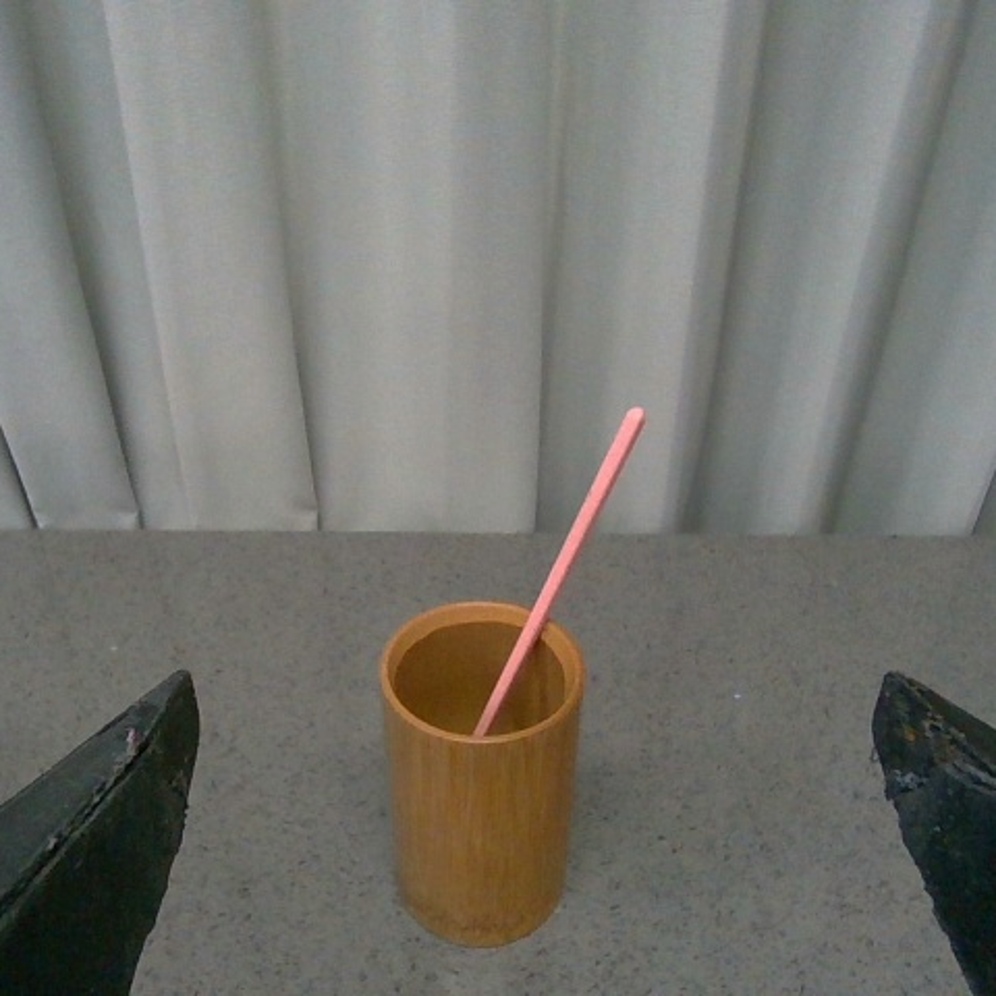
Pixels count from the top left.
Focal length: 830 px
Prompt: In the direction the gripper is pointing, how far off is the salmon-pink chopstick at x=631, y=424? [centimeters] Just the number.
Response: 21.8

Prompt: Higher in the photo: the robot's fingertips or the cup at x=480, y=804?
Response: the robot's fingertips

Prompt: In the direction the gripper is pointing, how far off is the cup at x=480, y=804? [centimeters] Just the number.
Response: 13.6

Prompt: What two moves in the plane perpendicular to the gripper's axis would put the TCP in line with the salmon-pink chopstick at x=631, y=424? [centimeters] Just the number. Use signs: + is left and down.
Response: [-6.1, 6.3]

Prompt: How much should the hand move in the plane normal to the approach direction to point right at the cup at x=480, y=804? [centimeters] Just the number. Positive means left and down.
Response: [-0.3, 18.0]

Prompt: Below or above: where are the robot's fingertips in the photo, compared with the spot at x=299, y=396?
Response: below

